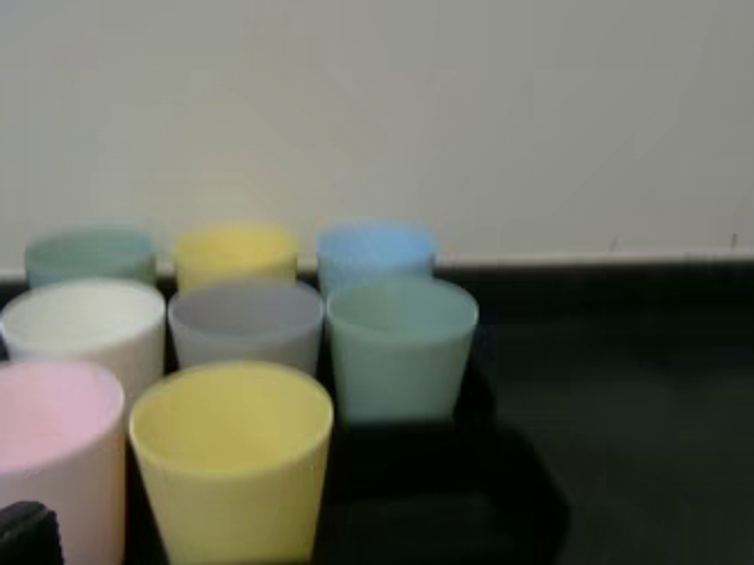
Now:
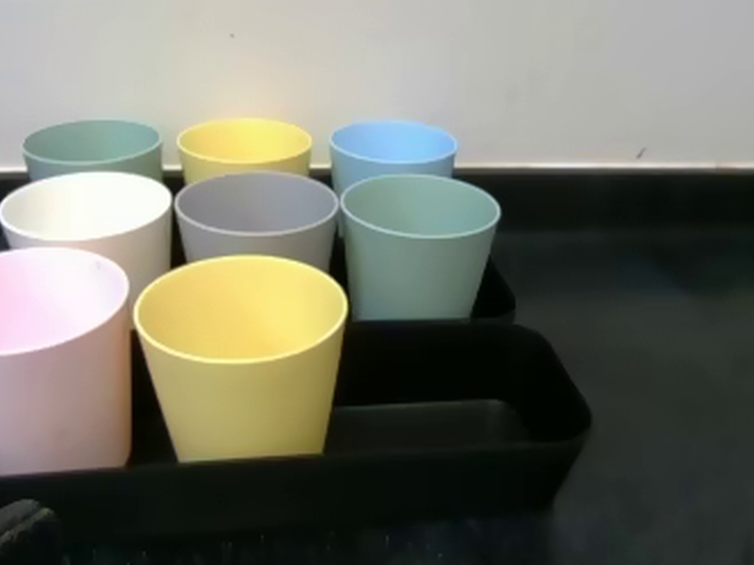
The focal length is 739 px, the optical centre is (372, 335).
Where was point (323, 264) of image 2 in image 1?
[310, 367]
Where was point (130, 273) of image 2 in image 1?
[125, 381]
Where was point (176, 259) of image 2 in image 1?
[169, 365]
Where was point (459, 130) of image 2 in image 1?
[438, 227]
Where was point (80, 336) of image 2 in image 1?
[76, 448]
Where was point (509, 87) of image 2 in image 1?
[485, 189]
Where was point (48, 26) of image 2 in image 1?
[49, 143]
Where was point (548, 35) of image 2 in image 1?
[519, 141]
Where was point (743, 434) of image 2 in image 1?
[722, 523]
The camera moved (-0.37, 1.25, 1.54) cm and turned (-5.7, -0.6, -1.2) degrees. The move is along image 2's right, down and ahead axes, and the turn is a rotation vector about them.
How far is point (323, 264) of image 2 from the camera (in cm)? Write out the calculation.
Match in image 1: (310, 367)
Lens distortion: small
With the camera's turn undone = (310, 367) rotated by (5.7, 0.6, 1.2) degrees = (318, 292)
Parallax in y = 292 - 264 = 28 px
Pixels from centre = 292 - 335 = -43 px
Depth = (focal length · move down - pixels from centre · move ahead) / parallax = (739 · 1.25 - (-43) · 1.54) / 28 = (923.75 - (-66.22)) / 28 = 989.97 / 28 = 35.4 cm
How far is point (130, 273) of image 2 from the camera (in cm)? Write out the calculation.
Match in image 1: (125, 381)
Lens distortion: small
With the camera's turn undone = (125, 381) rotated by (5.7, 0.6, 1.2) degrees = (134, 302)
Parallax in y = 302 - 273 = 29 px
Pixels from centre = 302 - 335 = -33 px
Depth = (focal length · move down - pixels from centre · move ahead) / parallax = (739 · 1.25 - (-33) · 1.54) / 29 = (923.75 - (-50.82)) / 29 = 974.57 / 29 = 33.6 cm
